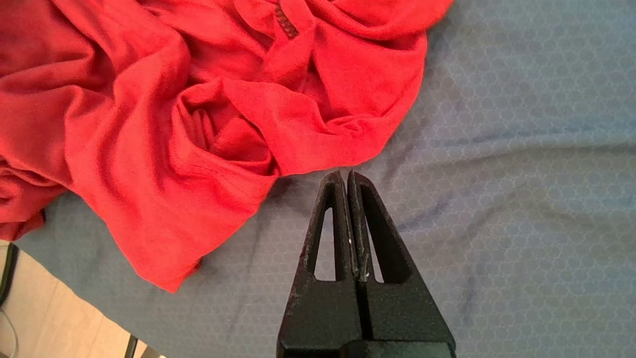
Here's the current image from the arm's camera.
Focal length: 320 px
- how far point 560,247 from point 567,295
[mm] A rough figure will do. Format: JSON
- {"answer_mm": 29}
- Distance between point 449,299 and point 67,221 please
[mm] A rough figure will do. Format: JSON
- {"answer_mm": 316}
- Depth-wise, how much farther is point 67,221 than point 560,247? [mm] A rough figure will do. Format: JSON
- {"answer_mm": 93}
- Point 567,295 is less than 75 millimeters from camera, true? Format: JSON
- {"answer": false}
- What's the camera depth reading for point 220,88? [mm] A rough figure will do. Format: JSON
- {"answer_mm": 208}
- Range to point 449,299? [mm] A rough figure will do. Format: JSON
- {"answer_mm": 203}
- What's the distance between point 438,42 and point 220,88? [mm] A rough figure will do. Format: JSON
- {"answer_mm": 139}
